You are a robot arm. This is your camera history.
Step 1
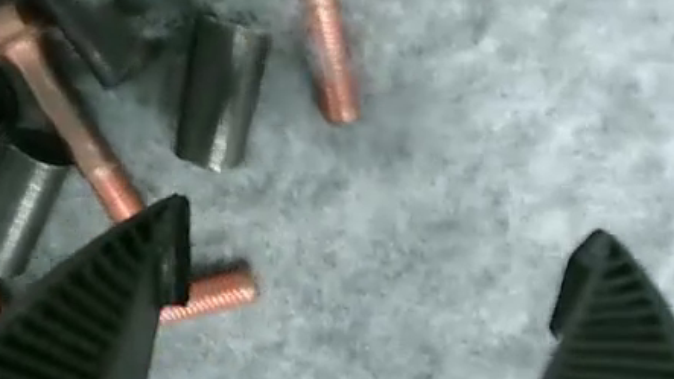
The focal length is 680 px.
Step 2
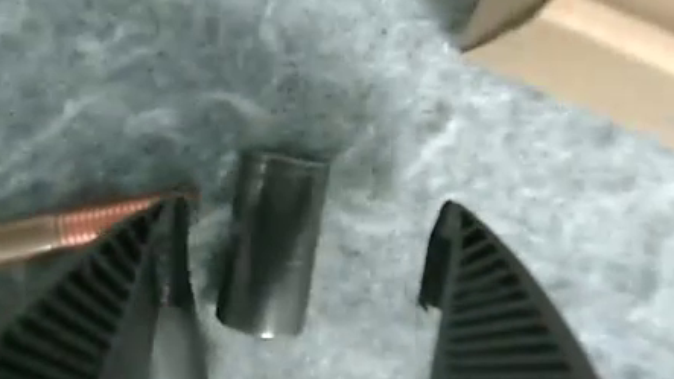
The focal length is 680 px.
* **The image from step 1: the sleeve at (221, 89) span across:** 0.7 inches
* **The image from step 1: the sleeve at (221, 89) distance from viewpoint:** 6.0 inches
